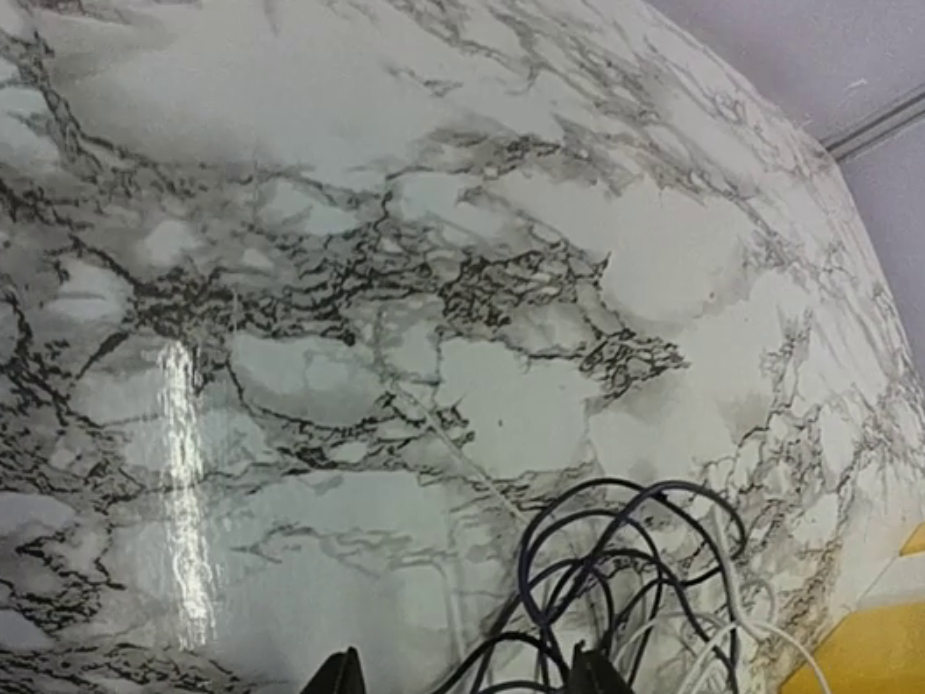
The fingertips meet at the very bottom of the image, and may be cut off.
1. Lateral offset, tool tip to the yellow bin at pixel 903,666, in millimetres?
174 to the right
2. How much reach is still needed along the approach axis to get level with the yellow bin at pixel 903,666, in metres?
0.043
